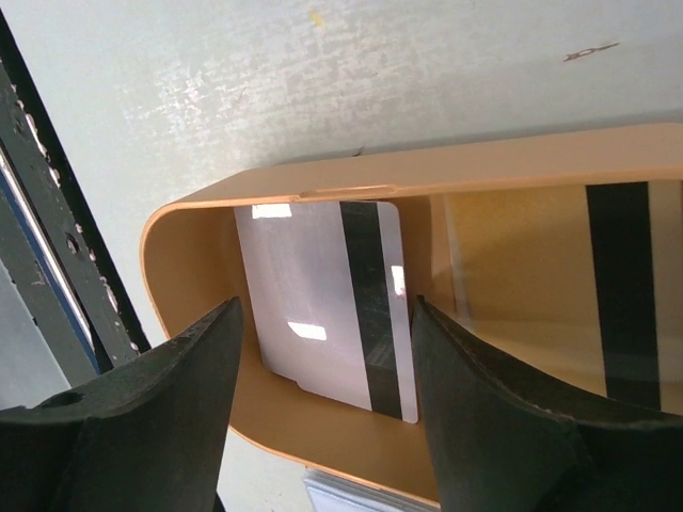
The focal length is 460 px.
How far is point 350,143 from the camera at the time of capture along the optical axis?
0.147 m

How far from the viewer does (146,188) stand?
0.694ft

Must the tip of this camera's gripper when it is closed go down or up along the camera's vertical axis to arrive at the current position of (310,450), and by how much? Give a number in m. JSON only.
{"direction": "down", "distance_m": 0.053}

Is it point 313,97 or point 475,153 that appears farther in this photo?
point 313,97

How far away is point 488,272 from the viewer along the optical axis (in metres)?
0.137

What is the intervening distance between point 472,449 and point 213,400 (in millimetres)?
59

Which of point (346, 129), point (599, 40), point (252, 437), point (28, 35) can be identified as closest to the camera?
point (599, 40)

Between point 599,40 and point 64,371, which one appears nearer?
point 599,40

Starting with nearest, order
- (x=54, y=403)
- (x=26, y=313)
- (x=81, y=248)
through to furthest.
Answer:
(x=54, y=403), (x=81, y=248), (x=26, y=313)

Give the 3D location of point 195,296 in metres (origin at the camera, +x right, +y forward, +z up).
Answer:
(-0.056, 0.174, -0.015)

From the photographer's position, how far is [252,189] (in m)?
0.130

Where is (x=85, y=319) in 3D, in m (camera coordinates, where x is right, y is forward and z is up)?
(-0.173, 0.306, -0.043)

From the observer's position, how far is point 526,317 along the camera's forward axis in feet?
0.448

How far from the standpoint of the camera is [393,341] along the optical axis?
15.3 cm

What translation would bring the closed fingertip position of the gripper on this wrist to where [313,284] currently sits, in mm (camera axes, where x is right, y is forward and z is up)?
(-5, 11, 7)

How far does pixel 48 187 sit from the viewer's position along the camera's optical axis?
253mm

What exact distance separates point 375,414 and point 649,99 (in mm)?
129

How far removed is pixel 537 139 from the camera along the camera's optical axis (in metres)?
0.112

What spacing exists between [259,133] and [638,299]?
12.7 cm

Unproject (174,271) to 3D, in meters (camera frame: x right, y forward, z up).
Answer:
(-0.060, 0.165, -0.006)

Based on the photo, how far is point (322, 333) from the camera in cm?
16.9

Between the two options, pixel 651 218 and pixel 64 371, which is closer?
pixel 651 218

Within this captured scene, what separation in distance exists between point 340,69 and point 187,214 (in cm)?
7.1

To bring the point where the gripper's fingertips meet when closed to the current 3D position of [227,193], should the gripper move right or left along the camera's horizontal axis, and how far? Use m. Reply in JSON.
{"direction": "left", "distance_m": 0.028}

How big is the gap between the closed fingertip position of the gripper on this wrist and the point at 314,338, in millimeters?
27

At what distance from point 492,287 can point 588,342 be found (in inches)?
1.17
